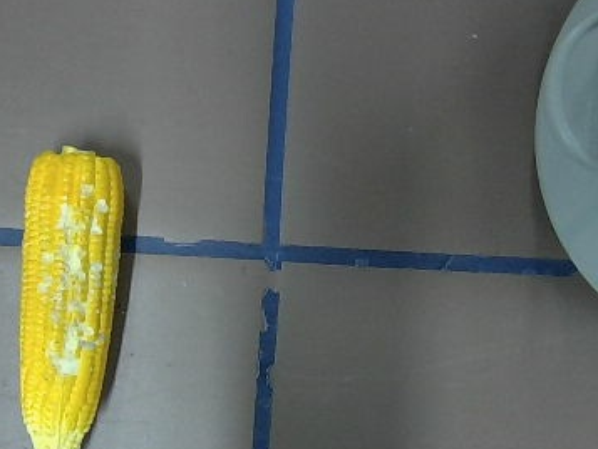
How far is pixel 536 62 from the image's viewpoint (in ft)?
1.508

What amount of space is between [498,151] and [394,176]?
0.062 meters

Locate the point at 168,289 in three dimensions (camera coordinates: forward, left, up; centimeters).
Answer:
(44.5, 7.6, -3.7)

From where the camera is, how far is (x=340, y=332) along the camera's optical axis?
0.455 m

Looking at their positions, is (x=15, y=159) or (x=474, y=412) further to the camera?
(x=474, y=412)

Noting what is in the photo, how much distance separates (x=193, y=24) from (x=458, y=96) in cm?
15.6

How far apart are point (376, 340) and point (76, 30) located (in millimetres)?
246

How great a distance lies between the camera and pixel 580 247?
40.9cm

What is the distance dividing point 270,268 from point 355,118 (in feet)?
0.326

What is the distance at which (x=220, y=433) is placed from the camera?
450mm

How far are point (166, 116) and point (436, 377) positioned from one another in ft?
0.718

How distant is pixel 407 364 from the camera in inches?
18.06

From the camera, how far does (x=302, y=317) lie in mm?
452

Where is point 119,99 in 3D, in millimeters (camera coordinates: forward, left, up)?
(439, 102, 71)

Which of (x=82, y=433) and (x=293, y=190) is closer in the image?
(x=82, y=433)

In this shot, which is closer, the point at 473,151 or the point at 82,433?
the point at 82,433

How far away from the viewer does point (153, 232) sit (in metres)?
0.443

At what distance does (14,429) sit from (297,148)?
23.2cm

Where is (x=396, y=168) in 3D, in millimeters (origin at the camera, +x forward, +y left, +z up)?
(454, -56, 32)

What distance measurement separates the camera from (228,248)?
447 millimetres

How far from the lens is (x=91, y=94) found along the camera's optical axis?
1.436 feet
